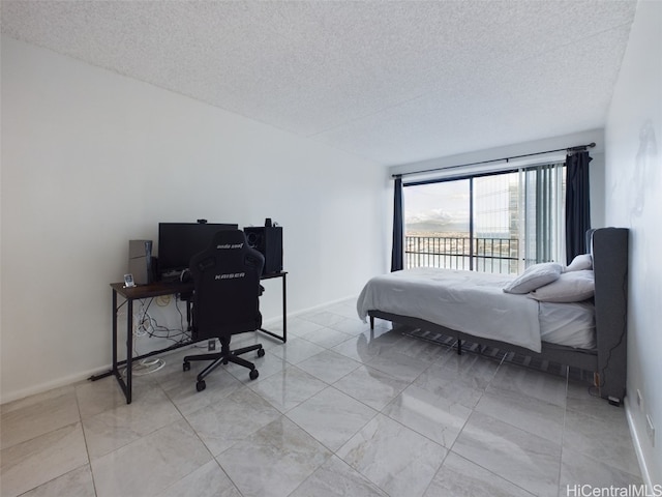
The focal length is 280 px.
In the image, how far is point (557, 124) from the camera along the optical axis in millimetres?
3422

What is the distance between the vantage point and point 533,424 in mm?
1713

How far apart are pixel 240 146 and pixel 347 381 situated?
107 inches

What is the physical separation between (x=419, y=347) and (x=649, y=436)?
5.47 feet

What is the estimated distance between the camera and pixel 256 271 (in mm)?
2281

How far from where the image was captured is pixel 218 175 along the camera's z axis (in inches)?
120

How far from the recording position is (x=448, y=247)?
575cm

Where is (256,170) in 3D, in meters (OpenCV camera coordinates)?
(-0.91, -0.95, 3.38)

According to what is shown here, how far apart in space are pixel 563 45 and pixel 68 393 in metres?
4.41

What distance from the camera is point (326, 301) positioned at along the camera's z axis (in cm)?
436

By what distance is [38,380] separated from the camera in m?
2.08

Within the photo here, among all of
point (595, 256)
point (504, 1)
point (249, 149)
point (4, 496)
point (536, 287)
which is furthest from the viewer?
point (249, 149)

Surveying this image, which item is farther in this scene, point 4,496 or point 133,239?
point 133,239

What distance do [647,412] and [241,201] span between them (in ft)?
11.4

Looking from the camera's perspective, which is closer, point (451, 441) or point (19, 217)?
point (451, 441)

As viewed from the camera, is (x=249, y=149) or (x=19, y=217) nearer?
(x=19, y=217)

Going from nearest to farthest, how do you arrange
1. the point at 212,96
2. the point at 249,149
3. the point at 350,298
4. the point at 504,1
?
the point at 504,1 → the point at 212,96 → the point at 249,149 → the point at 350,298

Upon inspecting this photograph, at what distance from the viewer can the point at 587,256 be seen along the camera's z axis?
9.05ft

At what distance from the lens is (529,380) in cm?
221

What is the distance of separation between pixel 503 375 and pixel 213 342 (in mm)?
2675

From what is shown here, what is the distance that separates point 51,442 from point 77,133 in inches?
84.5

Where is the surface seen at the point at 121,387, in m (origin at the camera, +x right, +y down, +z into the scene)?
(-1.60, 1.06, 2.12)

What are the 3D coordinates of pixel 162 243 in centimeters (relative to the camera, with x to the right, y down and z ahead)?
(-146, -4, 241)
